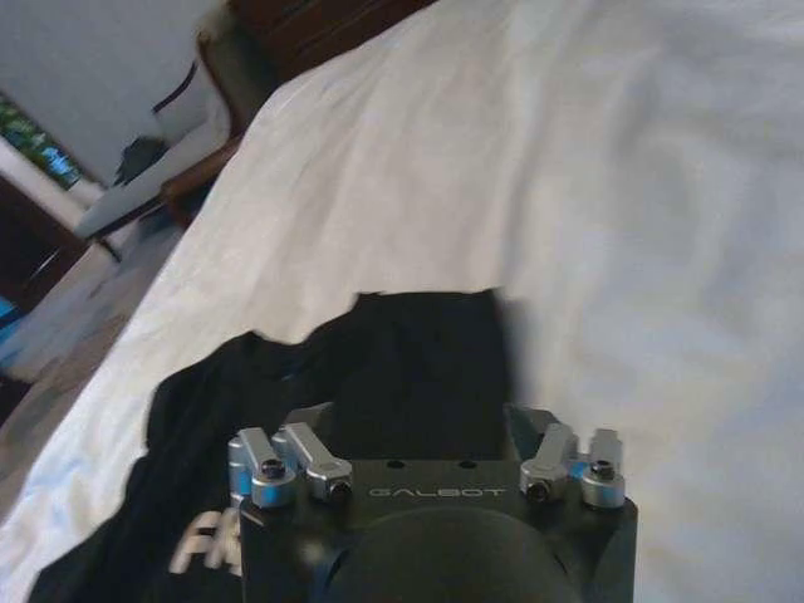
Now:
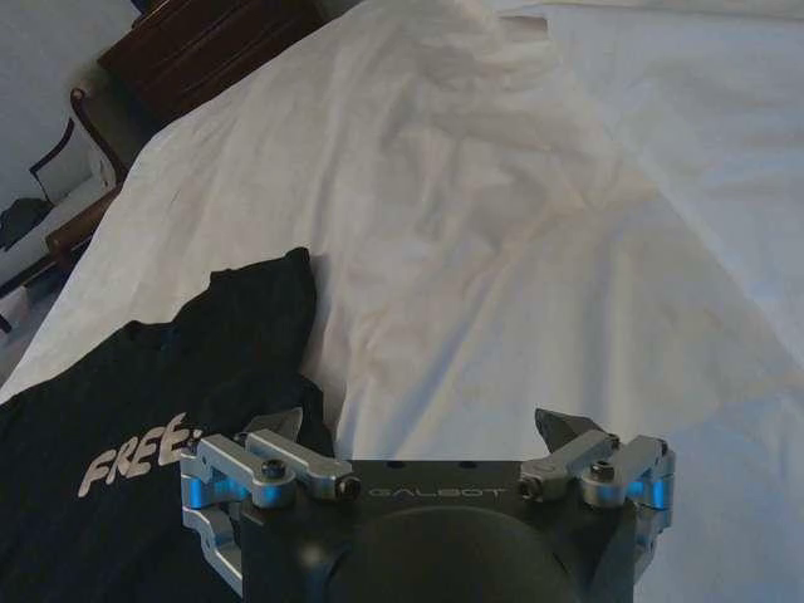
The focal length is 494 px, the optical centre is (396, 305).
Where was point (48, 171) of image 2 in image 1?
[169, 112]
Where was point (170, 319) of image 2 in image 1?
[297, 340]
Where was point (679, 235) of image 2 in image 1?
out of view
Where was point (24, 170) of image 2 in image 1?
[147, 108]
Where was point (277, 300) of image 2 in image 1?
[453, 361]
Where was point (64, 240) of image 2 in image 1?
[178, 189]
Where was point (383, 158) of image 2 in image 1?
[619, 171]
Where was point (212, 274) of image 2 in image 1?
[358, 295]
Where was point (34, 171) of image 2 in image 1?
[156, 111]
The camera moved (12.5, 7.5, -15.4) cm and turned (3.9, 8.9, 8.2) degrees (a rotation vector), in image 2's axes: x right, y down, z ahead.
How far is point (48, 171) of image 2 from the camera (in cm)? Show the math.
Match in image 1: (169, 112)
Lens distortion: small
Corrected for the turn = (169, 112) rotated by (-3.9, -8.9, -8.2) degrees = (49, 176)
Disparity in y = 176 - 171 = 5 px, too small to triangulate
Depth ≈ 341.2 cm
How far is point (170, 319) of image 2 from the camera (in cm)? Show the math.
Match in image 1: (297, 340)
Lens distortion: small
Corrected for the turn = (297, 340) rotated by (-3.9, -8.9, -8.2) degrees = (222, 397)
Disparity in y = 397 - 319 = 78 px
Pixels from centre = 397 - 305 = 92 px
Depth = (focal length · move down - pixels from centre · move ahead) / disparity = (494 · 7.5 - 92 · (-15.4)) / 78 = (3705 - (-1416.8)) / 78 = 5121.8 / 78 = 65.7 cm
